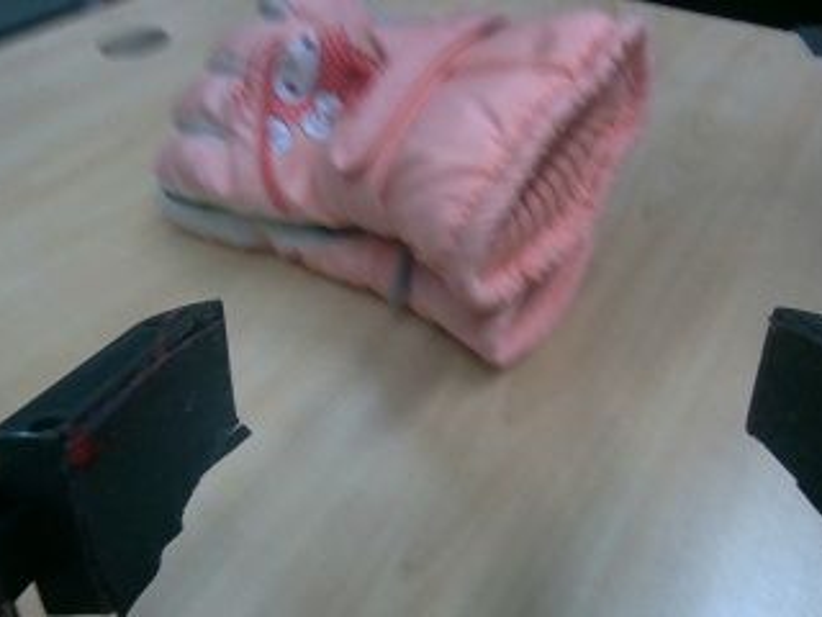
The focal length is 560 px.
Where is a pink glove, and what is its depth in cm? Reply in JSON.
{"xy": [430, 134], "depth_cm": 17.2}
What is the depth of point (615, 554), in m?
0.16
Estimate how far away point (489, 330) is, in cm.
19.3
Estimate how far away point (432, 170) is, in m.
0.17
